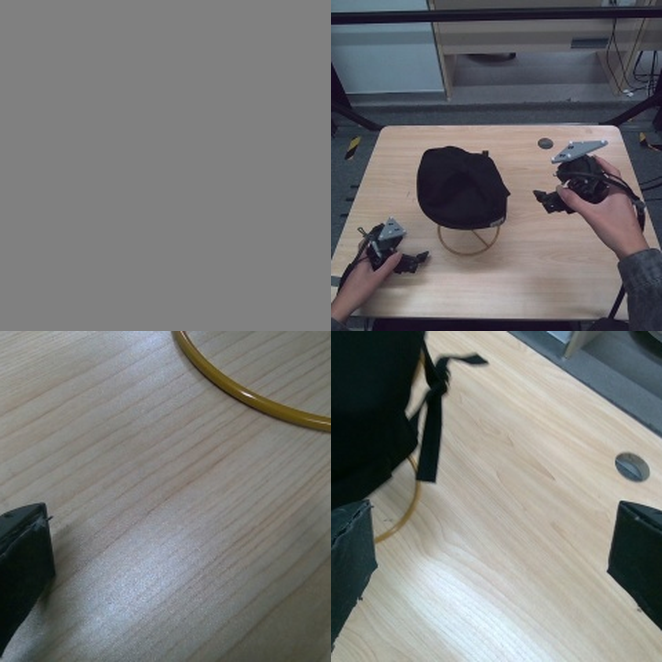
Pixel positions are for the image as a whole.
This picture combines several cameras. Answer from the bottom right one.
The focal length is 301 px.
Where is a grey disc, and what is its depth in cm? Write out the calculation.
Pixel: (632, 466)
Edges: (620, 454), (644, 478)
Apparent size = √((644 - 620)² + (478 - 454)²) = 34 px
Real size ≈ 4.6 cm
Depth = focal length · real size / apparent size = 301 · 4.6 / 34 = 40.7 cm
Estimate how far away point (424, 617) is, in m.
0.289
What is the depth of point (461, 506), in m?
0.350
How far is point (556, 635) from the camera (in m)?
0.296
